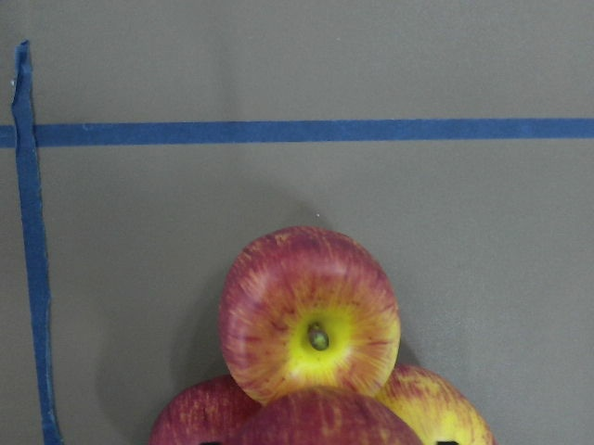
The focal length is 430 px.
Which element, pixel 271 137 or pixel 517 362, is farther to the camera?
pixel 517 362

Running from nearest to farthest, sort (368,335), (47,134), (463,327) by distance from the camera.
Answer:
(368,335), (47,134), (463,327)

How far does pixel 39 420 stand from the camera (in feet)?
0.653

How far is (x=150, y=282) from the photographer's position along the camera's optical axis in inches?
7.67

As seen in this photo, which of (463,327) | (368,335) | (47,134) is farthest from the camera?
(463,327)

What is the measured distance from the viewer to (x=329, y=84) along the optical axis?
19.2cm

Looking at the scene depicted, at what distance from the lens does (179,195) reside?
19.2 centimetres

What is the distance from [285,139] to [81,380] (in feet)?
0.475

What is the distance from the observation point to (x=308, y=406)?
0.407 ft

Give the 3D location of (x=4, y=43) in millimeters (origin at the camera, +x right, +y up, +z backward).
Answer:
(-123, 77, -180)

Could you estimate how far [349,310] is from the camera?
144 millimetres

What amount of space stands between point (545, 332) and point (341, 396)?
0.139 metres

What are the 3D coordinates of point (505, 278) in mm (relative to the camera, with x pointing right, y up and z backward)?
(101, -26, -209)

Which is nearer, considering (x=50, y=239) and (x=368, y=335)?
(x=368, y=335)

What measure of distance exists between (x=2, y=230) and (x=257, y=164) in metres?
0.116

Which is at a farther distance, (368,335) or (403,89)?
(403,89)

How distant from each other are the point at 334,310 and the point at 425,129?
101 millimetres

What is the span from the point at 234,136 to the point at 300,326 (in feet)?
0.300

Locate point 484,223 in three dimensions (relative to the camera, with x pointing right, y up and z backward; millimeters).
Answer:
(89, 0, -205)

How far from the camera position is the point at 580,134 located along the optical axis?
205 millimetres

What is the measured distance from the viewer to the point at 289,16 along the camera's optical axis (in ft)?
0.617

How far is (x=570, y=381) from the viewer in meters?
0.218

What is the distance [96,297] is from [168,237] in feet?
0.140
